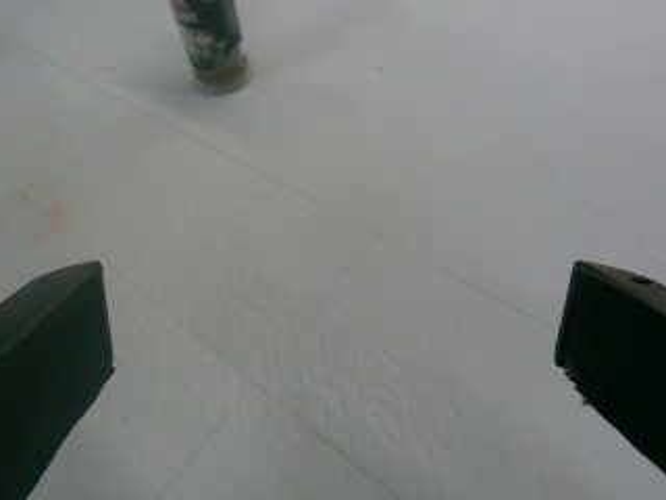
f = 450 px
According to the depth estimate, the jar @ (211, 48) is 0.269 m from the camera.
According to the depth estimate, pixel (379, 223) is 0.232 m from the camera.
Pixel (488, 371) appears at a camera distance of 0.188 m.
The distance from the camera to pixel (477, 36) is 0.318 m.
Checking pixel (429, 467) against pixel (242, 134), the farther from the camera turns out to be pixel (242, 134).
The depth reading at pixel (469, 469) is 0.168 m.
